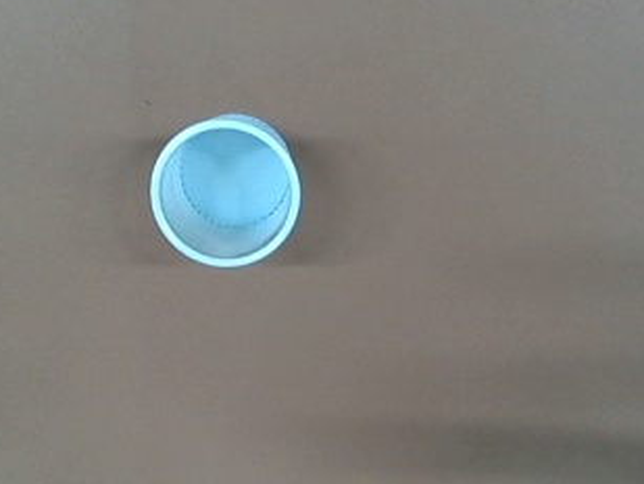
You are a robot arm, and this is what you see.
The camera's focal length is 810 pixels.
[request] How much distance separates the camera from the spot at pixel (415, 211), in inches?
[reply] 23.3
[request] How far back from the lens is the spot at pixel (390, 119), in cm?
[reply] 57.5
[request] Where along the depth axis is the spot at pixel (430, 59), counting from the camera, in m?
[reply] 0.566
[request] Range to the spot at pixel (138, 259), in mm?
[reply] 594
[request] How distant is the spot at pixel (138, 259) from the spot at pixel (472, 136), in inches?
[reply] 10.1
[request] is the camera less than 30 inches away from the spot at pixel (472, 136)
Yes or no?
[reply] Yes
